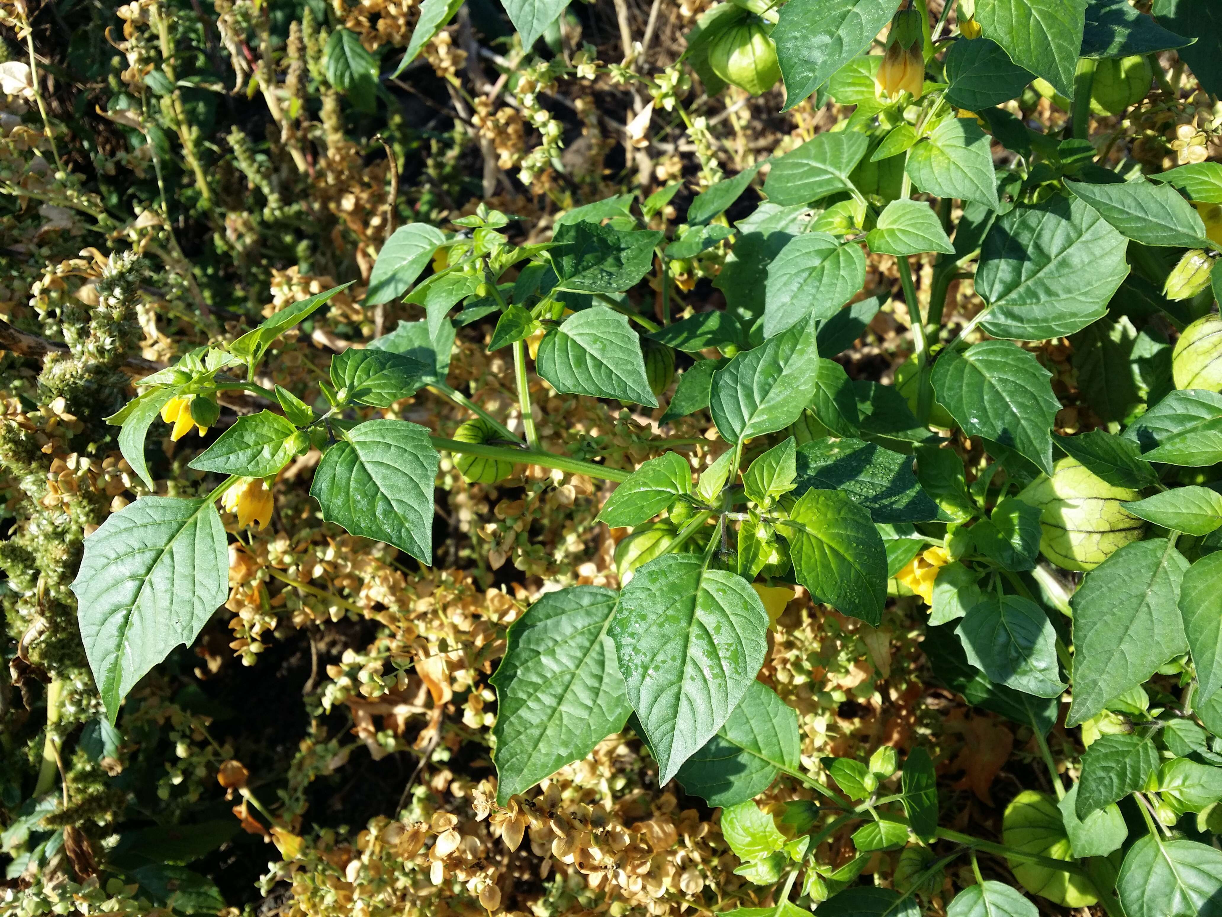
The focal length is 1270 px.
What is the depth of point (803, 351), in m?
0.390
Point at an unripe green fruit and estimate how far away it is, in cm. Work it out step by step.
Location: (1082, 516)
Edge pixels: (1035, 479), (1122, 547)
Size in the image = √((1122 - 1035)² + (547 - 479)²) = 110 px
Real size ≈ 3.8 cm
Depth = focal length · real size / size in the image = 1270 · 3.8 / 110 = 43.9 cm
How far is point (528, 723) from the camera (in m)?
0.380
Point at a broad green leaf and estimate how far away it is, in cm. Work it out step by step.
Location: (686, 652)
Edge pixels: (666, 781), (693, 556)
Size in the image = √((693 - 666)² + (781 - 556)²) = 227 px
Real size ≈ 6.2 cm
Depth = focal length · real size / size in the image = 1270 · 6.2 / 227 = 34.7 cm
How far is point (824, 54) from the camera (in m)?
0.353
